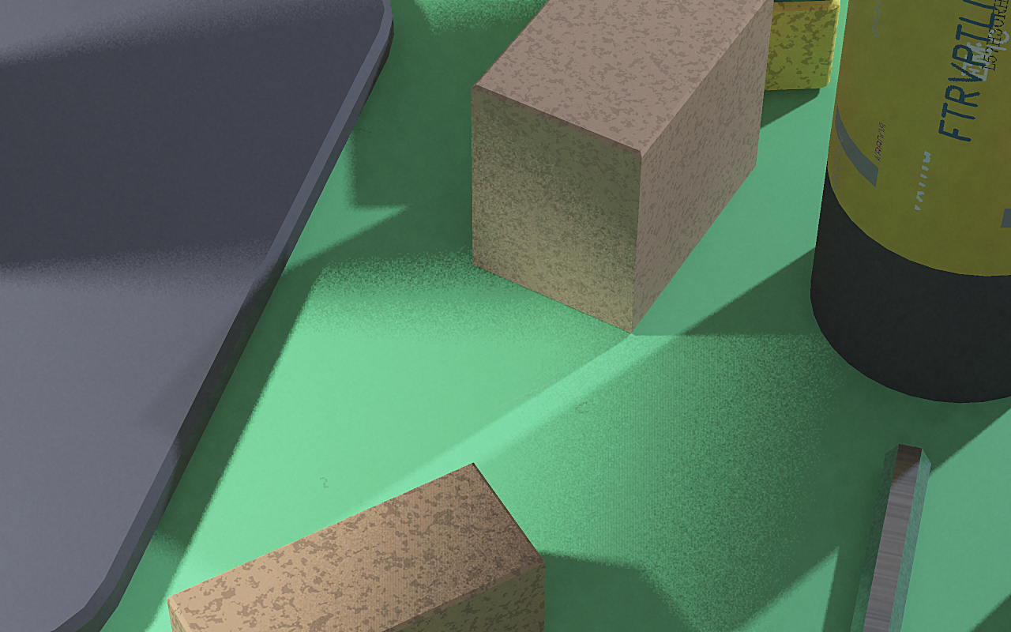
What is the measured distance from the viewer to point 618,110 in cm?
51.6

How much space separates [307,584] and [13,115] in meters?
0.165

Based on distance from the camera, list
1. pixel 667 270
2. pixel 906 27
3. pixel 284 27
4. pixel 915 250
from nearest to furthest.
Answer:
1. pixel 906 27
2. pixel 915 250
3. pixel 667 270
4. pixel 284 27

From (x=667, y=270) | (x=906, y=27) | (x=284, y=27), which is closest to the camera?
(x=906, y=27)

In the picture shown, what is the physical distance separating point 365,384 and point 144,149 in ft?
0.267

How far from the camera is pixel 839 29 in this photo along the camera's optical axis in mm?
616

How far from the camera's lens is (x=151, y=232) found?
1.822ft

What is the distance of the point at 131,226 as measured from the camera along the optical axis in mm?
557

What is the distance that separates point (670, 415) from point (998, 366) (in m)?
0.070

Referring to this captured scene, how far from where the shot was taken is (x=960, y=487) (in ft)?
1.708

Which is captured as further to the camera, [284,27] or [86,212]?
[284,27]

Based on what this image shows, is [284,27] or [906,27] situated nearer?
[906,27]

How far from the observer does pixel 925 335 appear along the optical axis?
0.522m

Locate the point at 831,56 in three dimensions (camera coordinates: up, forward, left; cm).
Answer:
(6.1, 59.3, -7.7)

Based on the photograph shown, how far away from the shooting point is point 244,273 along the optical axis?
1.795ft

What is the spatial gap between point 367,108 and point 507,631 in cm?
16.0

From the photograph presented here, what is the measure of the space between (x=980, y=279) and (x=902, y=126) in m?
0.040

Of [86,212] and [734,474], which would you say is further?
[86,212]

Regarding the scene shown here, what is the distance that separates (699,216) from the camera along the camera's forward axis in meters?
0.559

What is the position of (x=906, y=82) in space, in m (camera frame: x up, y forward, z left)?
(0.045, 0.479, -0.077)

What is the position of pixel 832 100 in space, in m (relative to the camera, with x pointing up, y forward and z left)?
(0.051, 0.599, -0.078)

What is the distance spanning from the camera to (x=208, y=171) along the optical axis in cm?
56.8

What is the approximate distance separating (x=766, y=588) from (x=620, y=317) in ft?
0.245
